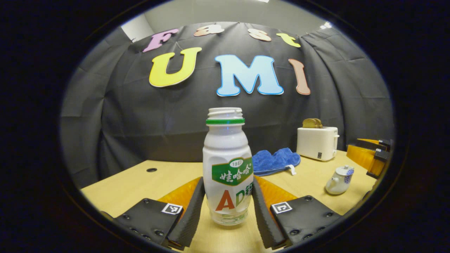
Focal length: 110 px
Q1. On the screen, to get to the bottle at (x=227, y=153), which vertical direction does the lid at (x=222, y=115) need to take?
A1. Down

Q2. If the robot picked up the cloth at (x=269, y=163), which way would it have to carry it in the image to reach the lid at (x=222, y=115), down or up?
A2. Up

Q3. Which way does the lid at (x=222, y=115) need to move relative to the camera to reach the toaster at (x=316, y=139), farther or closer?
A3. Farther

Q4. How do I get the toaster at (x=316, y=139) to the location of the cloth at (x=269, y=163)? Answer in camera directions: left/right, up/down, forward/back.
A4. 26.0 cm to the left, 10.0 cm down and 0.5 cm back

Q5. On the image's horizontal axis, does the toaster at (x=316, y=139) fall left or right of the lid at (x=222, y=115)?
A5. Right

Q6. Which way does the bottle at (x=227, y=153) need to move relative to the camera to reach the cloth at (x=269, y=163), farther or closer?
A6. Farther

